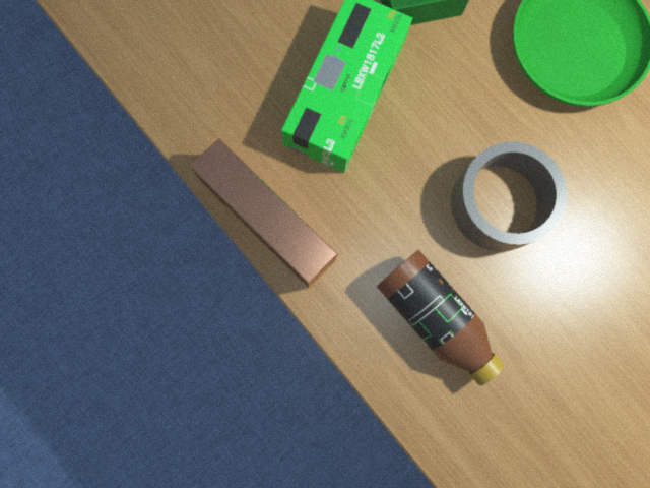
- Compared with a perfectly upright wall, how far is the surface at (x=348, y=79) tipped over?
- 90°.
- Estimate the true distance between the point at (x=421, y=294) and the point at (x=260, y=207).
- 161 mm.
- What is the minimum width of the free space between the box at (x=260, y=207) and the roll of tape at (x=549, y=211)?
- 124 mm.
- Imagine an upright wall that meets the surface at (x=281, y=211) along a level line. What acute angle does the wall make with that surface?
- 90°.
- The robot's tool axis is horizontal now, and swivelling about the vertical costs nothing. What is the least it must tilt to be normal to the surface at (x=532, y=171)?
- 0°.
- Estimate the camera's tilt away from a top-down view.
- 9°.
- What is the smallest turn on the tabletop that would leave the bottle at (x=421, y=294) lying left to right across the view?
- 49°.
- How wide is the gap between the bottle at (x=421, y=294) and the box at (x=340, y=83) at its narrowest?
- 104 mm.
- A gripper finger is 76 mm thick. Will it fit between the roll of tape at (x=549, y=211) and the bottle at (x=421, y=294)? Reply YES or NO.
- NO.
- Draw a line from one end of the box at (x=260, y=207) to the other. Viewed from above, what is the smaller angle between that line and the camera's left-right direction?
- 45°.
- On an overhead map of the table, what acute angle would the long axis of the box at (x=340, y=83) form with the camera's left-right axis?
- 66°.
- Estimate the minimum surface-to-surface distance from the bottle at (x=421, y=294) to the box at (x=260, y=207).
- 45 mm.
